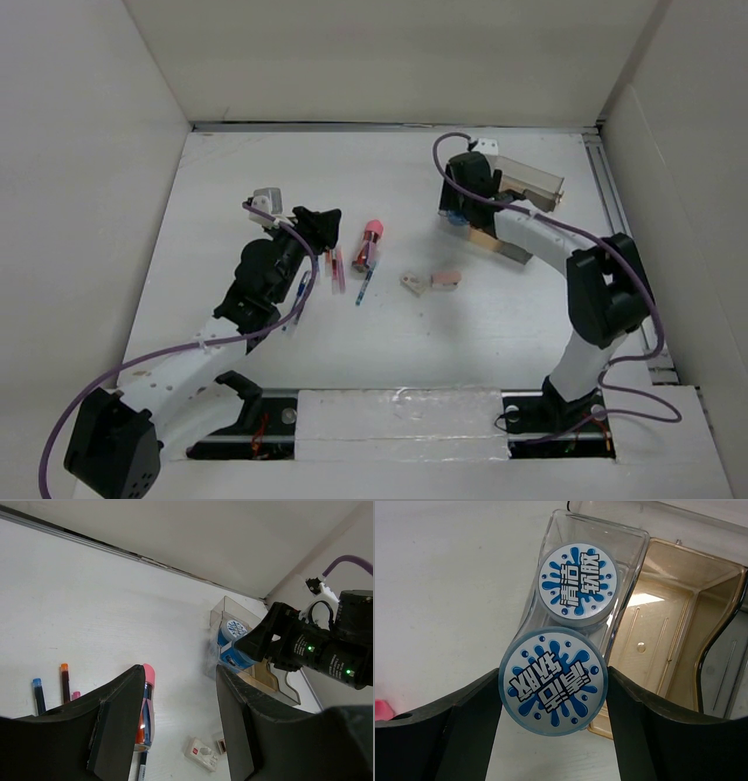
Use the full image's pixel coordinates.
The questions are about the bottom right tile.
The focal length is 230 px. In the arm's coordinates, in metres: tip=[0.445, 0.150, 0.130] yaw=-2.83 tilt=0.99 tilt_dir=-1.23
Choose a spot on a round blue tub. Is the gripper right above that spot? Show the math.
Round blue tub: pixel (553, 688)
Spot straight below the gripper: (554, 672)
Gap right in the picture ≈ 0.002 m
Gap up in the picture ≈ -0.008 m
Picture right, in the arm's axes = (cos(yaw), sin(yaw)) = (cos(-2.83), sin(-2.83)) = (-0.952, -0.307)
Picture up, in the arm's axes = (-sin(yaw), cos(yaw)) = (0.307, -0.952)
Move = gap right × picture right + gap up × picture up = 0.002 × (-0.952, -0.307) + (-0.008) × (0.307, -0.952) = (-0.004, 0.007) m
Goal = tip + move = (0.445, 0.150) + (-0.004, 0.007) = (0.441, 0.157) m
Distance to move = √((-0.004)² + 0.007²) = 0.008 m
Lined up (within 0.02 m)? 0.008 < 0.02, so yes
